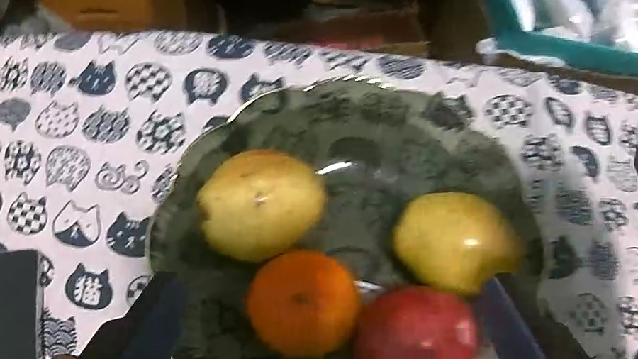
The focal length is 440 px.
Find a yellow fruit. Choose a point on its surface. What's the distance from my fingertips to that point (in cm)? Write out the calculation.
Where the fingertips would meet: at (331, 271), depth ≈ 13.1 cm
Yellow fruit: at (262, 199), depth ≈ 25.1 cm
Ahead = object depth - fingertip depth = 25.1 - 13.1 = 12.0 cm
Right of the fingertips ≈ -4.0 cm
Down from the fingertips ≈ -1.1 cm
Straight-line distance = √(ahead² + right² + down²) = √(12.0² + (-4.0)² + (-1.1)²) = 12.7 cm
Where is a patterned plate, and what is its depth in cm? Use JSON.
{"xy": [380, 145], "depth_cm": 34.3}
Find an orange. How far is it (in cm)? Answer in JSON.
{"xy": [301, 301], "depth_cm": 22.9}
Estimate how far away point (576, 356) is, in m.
0.07
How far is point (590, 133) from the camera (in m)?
0.35
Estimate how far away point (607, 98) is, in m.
0.37
